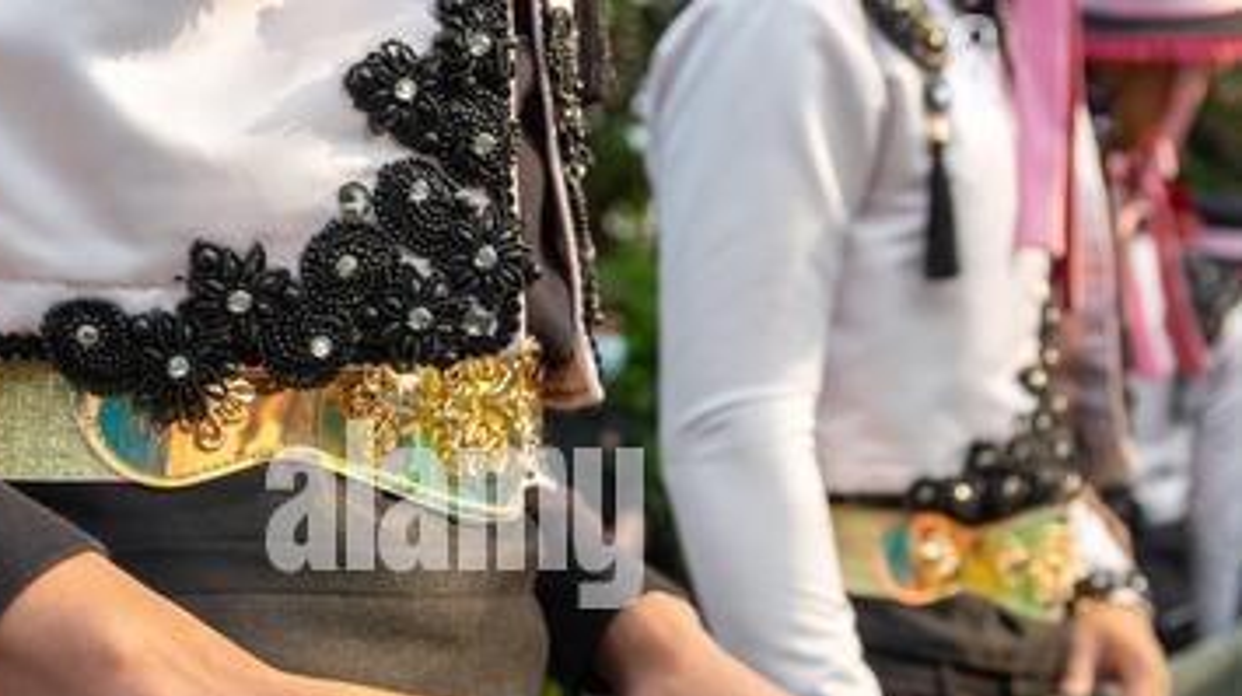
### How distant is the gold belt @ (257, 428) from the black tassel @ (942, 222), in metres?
Somewhere around 0.78 meters.

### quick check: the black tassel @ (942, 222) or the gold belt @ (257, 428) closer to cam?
That's the gold belt.

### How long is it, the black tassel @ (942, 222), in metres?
I'd put the black tassel @ (942, 222) at 0.07 meters.

